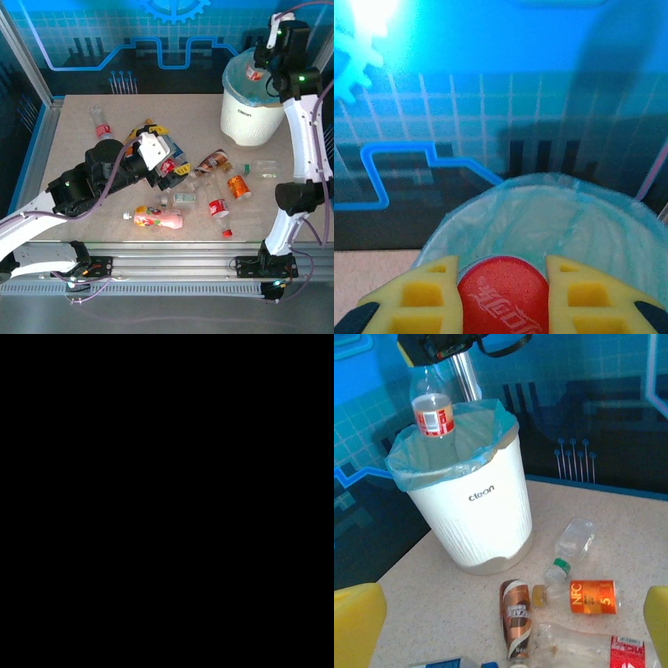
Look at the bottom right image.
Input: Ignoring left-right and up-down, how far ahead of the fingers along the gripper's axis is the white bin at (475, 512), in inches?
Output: About 14.4 inches
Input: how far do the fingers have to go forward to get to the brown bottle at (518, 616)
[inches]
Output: About 10.3 inches
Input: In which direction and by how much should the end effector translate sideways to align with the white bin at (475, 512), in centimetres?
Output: Left by 7.0 centimetres
